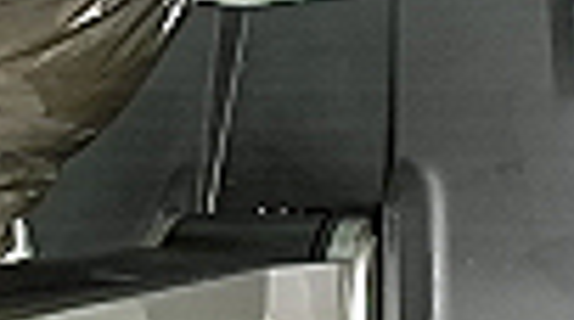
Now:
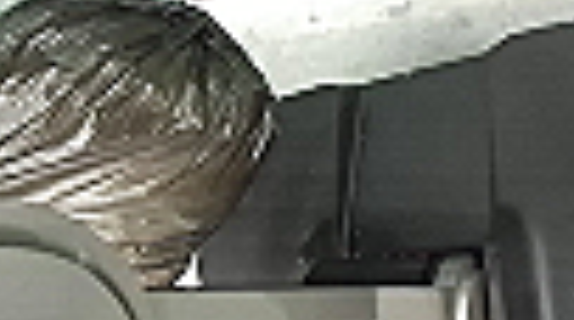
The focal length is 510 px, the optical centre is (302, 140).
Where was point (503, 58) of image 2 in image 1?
out of view
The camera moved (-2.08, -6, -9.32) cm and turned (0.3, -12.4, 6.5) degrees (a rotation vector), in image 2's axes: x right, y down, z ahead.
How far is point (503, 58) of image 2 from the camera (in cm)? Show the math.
Match in image 1: out of view, so can't triangulate
Depth by eye ≈ 49.4 cm
